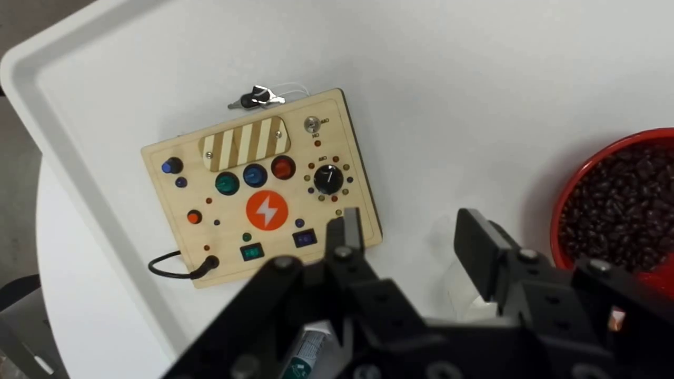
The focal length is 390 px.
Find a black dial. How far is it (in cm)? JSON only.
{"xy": [328, 178], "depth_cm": 34.5}
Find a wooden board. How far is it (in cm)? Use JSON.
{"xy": [204, 236], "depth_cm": 37.6}
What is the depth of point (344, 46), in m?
0.353
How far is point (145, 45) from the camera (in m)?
0.366
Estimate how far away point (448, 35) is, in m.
0.345
